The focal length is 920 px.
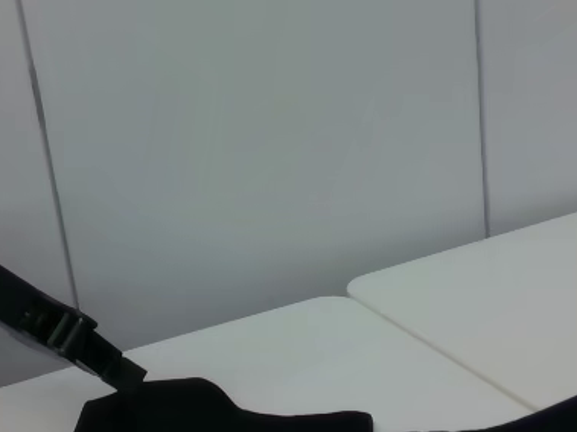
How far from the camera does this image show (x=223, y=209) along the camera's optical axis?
2.643ft

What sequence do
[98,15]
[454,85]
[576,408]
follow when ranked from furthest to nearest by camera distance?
[454,85], [98,15], [576,408]

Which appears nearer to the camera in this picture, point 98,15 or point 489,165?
point 98,15

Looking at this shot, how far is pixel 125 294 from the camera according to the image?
79.7 centimetres

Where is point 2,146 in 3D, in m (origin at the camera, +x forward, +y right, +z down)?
(0.724, -0.228, -0.055)

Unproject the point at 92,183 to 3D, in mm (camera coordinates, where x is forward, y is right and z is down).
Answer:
(757, -163, -27)

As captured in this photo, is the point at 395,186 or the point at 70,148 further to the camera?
the point at 395,186

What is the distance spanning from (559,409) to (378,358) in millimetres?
141

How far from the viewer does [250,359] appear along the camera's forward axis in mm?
694

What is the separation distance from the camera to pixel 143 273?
0.797 m

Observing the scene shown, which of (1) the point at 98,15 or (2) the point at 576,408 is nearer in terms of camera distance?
(2) the point at 576,408

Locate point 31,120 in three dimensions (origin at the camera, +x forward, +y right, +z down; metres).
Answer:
(0.725, -0.205, -0.076)

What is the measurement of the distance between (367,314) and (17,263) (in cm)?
29.0

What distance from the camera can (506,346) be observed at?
675 millimetres

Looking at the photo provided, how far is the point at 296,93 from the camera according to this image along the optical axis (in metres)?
0.796

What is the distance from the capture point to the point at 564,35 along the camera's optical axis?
2.871 feet

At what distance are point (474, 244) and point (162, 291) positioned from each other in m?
0.293

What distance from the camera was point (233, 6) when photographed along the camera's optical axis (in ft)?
2.472

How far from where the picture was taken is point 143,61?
74.2 cm

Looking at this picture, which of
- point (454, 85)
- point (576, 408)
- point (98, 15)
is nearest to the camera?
point (576, 408)

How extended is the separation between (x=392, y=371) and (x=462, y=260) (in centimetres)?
21.1

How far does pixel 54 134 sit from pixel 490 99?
403 mm

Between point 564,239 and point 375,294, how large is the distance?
196 mm
